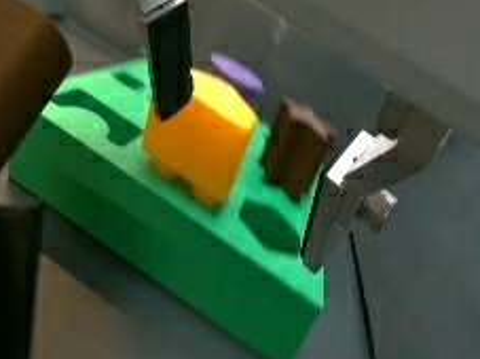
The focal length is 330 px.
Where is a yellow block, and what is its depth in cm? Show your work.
Position in the image: (204, 144)
Opposite edges: (149, 117), (244, 153)
Apparent span = sqrt((244 - 149)^2 + (153 - 117)^2) = 102 px
True span: about 6.2 cm
Distance = focal length * true span / apparent span = 330 * 6.2 / 102 = 20.1 cm
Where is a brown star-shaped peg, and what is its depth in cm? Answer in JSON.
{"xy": [301, 142], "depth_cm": 27.6}
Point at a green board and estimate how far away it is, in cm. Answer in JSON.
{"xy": [237, 262], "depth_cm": 21.0}
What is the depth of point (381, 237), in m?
0.386
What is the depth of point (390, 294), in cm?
31.2
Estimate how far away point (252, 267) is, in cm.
20.8
